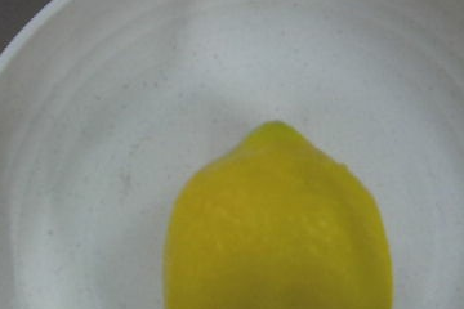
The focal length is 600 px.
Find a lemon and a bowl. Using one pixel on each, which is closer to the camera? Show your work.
Lemon: pixel (280, 285), depth ≈ 13.4 cm
Bowl: pixel (340, 30), depth ≈ 18.3 cm
Depths: 13.4 < 18.3
Answer: lemon
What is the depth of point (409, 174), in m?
0.193
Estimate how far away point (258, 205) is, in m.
0.136
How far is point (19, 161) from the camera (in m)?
0.177
